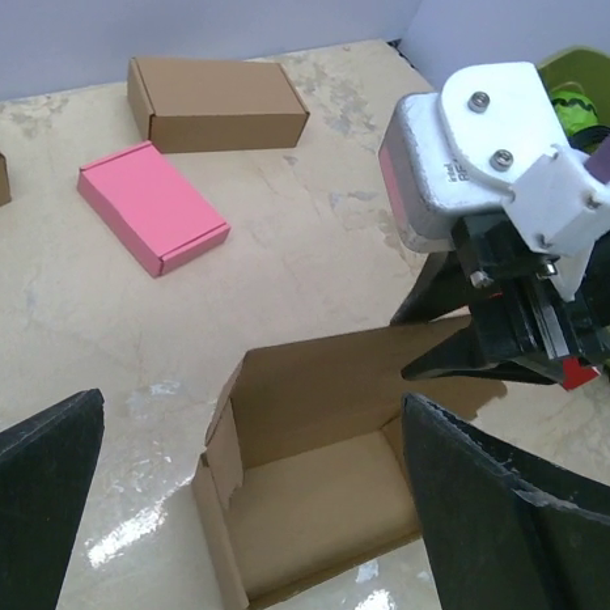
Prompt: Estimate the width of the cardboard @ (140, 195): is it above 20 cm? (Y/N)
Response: N

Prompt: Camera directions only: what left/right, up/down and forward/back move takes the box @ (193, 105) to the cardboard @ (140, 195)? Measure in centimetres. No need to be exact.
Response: 4 cm to the left; 11 cm down; 5 cm back

